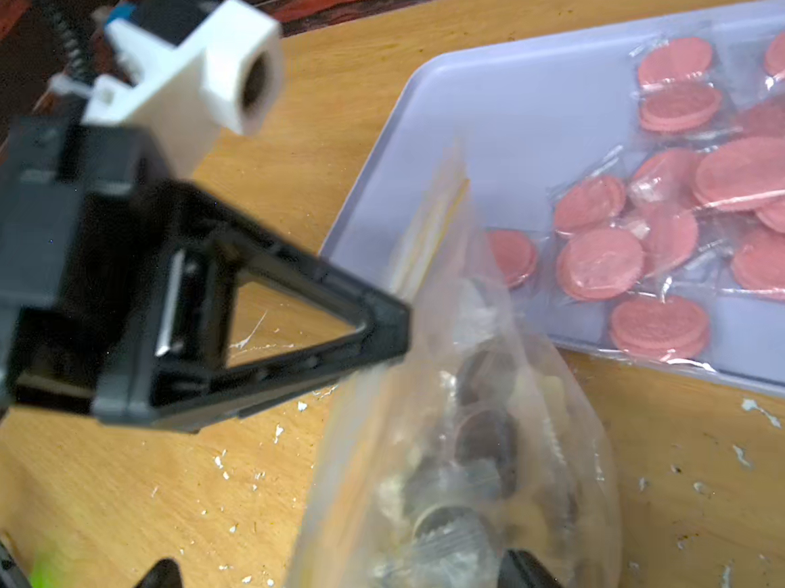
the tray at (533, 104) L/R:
Right
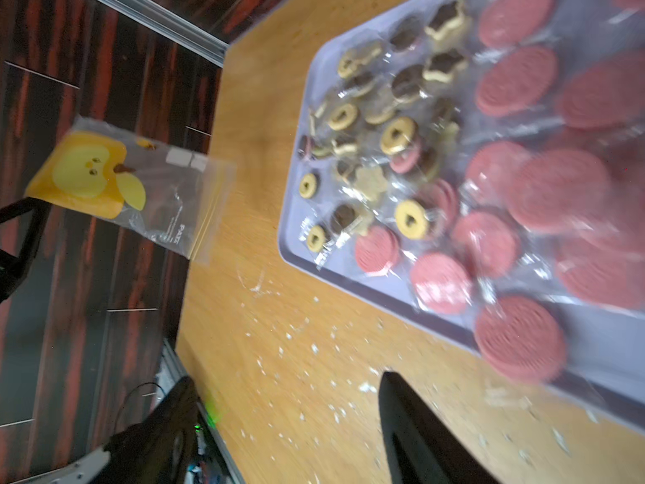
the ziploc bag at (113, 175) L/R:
Left
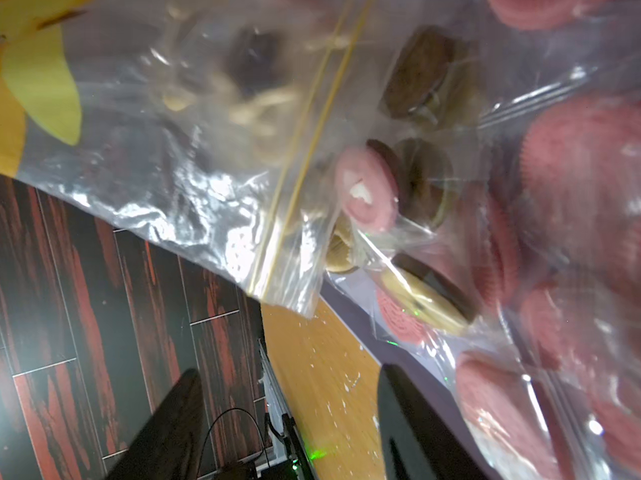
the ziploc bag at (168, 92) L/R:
Left
